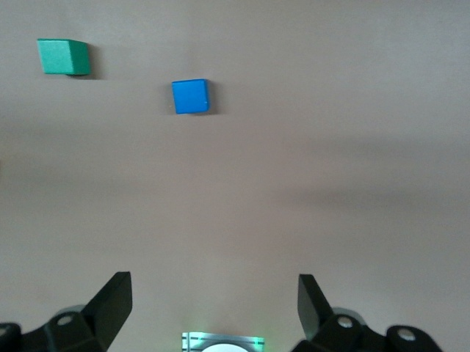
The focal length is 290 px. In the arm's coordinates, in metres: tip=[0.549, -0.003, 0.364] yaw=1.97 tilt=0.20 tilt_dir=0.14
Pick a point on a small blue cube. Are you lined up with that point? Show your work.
Small blue cube: pixel (192, 92)
Going straight down, the gripper lands at: (239, 147)
Offset right in the picture ≈ -0.069 m
Offset up in the picture ≈ 0.098 m
Picture right, in the arm's axes = (cos(yaw), sin(yaw)) = (cos(1.97), sin(1.97)) = (-0.389, 0.921)
Picture up, in the arm's axes = (-sin(yaw), cos(yaw)) = (-0.921, -0.389)
Move = offset right × picture right + offset up × picture up = -0.069 × (-0.389, 0.921) + 0.098 × (-0.921, -0.389) = (-0.063, -0.102) m
New position = tip + move = (0.549, -0.003) + (-0.063, -0.102) = (0.486, -0.105) m
Distance to move = √((-0.063)² + (-0.102)²) = 0.120 m
Lined up (within 0.02 m)? 0.120 ≥ 0.02, so no
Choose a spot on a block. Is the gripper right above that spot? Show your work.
Block: pixel (64, 56)
Going straight down, the gripper lands at: (239, 147)
Offset right in the picture ≈ -0.261 m
Offset up in the picture ≈ 0.151 m
Picture right, in the arm's axes = (cos(yaw), sin(yaw)) = (cos(1.97), sin(1.97)) = (-0.389, 0.921)
Picture up, in the arm's axes = (-sin(yaw), cos(yaw)) = (-0.921, -0.389)
Move = offset right × picture right + offset up × picture up = -0.261 × (-0.389, 0.921) + 0.151 × (-0.921, -0.389) = (-0.038, -0.299) m
New position = tip + move = (0.549, -0.003) + (-0.038, -0.299) = (0.511, -0.302) m
Distance to move = √((-0.038)² + (-0.299)²) = 0.301 m
Lined up (within 0.02 m)? 0.301 ≥ 0.02, so no
